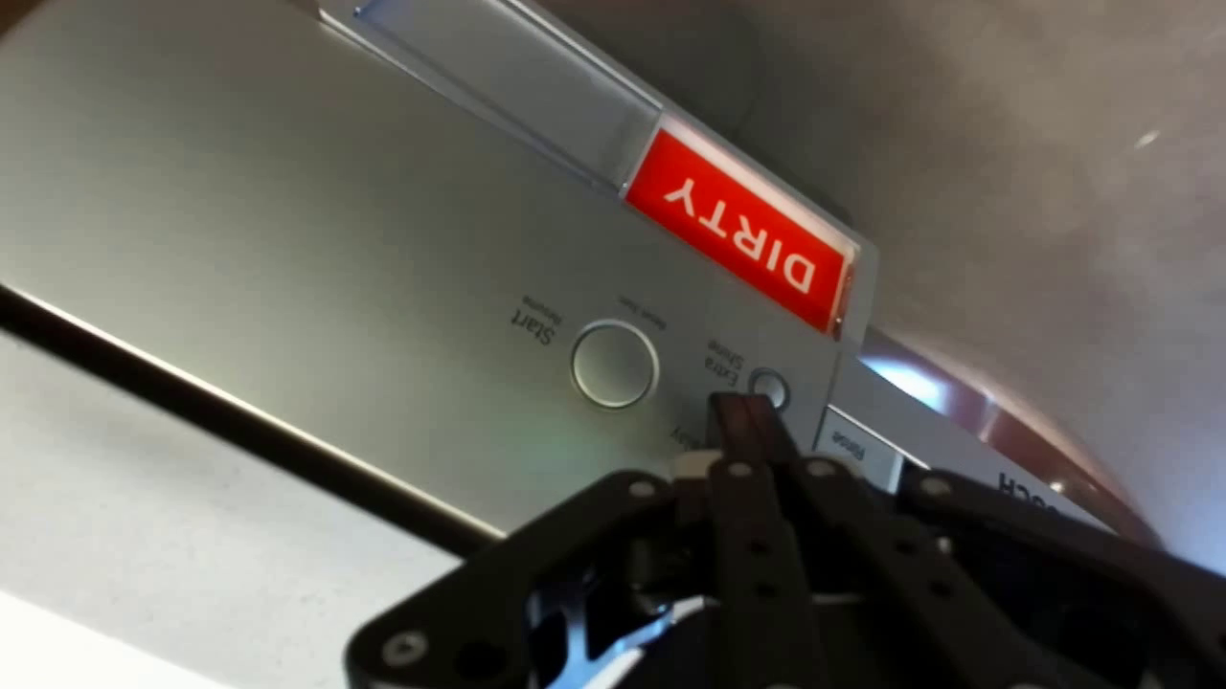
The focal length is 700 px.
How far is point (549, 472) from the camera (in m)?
0.159
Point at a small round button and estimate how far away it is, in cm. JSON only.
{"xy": [615, 365], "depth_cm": 17.2}
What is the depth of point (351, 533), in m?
0.142
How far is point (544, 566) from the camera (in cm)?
10.0
